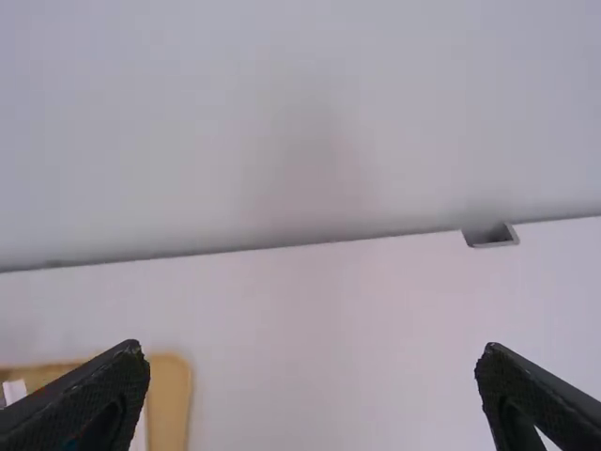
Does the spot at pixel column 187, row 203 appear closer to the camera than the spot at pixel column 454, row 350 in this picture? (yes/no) no
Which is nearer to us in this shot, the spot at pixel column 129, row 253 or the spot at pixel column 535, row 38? the spot at pixel column 535, row 38
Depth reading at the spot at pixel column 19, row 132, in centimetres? 34.5 cm
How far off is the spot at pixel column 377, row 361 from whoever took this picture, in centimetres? 37.2 cm
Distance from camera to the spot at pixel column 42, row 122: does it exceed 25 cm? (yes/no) yes
